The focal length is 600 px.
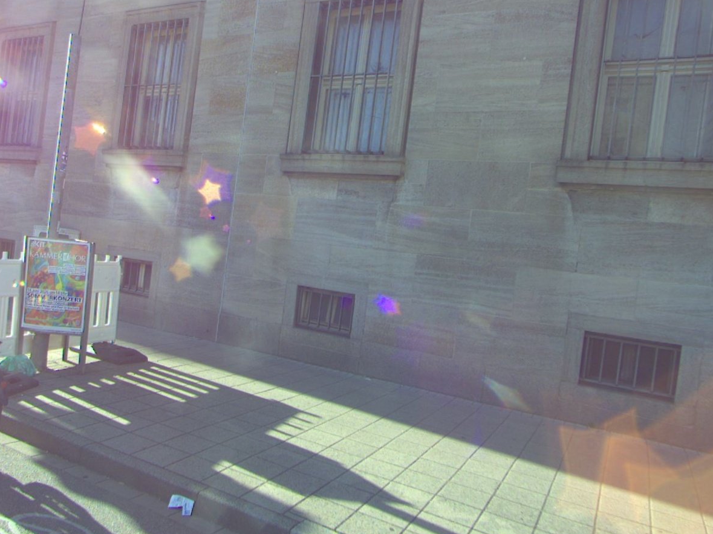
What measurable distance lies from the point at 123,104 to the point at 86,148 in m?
1.05

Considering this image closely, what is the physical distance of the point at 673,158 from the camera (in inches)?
256

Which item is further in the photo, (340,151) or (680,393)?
(340,151)

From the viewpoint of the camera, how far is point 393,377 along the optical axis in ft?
23.5

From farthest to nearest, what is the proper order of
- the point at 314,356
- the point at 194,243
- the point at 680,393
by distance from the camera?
1. the point at 194,243
2. the point at 314,356
3. the point at 680,393

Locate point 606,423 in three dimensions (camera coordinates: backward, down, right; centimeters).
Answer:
(-629, 148, 241)

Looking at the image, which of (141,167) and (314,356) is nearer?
(314,356)

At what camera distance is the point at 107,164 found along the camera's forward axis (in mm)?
9066

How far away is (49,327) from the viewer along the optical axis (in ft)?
17.7

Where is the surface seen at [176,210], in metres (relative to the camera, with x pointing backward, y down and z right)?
(-8.61, -0.82, -2.68)

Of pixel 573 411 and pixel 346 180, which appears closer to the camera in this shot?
pixel 573 411

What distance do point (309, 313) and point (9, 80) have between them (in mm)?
7544

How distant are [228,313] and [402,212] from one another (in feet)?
9.10

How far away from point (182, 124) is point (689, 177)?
6.29 metres

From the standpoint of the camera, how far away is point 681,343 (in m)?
6.15

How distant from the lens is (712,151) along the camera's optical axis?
639cm

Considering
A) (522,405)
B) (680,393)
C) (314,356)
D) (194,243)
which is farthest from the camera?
(194,243)

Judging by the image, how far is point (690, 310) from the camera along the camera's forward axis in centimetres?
614

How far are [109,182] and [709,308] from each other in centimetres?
800

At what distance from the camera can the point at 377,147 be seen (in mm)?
7752

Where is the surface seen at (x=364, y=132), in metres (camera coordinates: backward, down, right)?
(-7.80, -1.67, 0.08)

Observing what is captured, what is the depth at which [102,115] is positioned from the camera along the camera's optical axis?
9319mm

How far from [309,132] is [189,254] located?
242 cm
